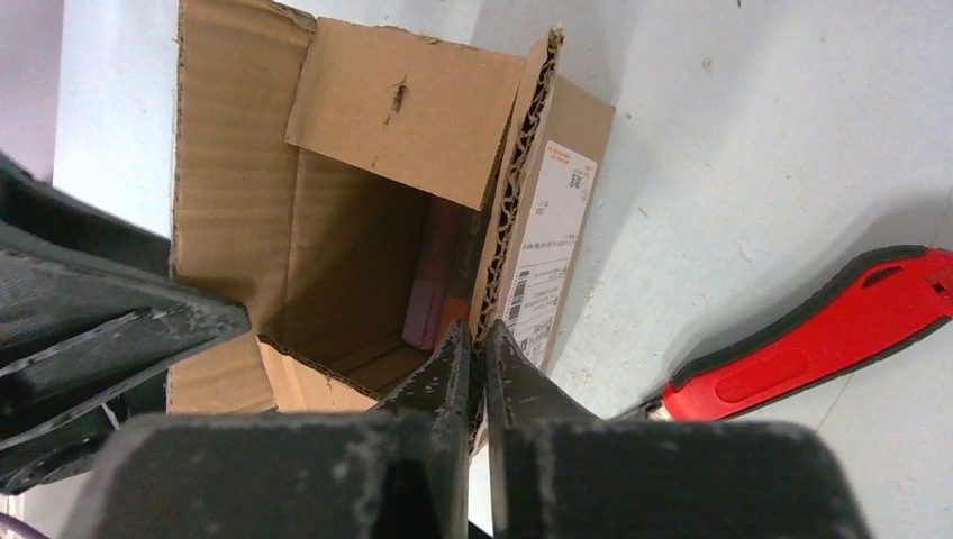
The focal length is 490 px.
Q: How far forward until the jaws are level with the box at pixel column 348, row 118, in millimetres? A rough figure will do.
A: 80
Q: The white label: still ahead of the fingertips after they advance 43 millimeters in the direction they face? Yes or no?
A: yes
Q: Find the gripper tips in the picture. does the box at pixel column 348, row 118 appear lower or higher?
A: higher
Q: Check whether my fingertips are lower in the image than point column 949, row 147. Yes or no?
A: yes
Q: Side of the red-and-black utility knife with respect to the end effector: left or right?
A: right
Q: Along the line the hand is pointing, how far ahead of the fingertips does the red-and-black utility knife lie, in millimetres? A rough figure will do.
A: 37
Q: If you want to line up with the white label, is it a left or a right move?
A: right
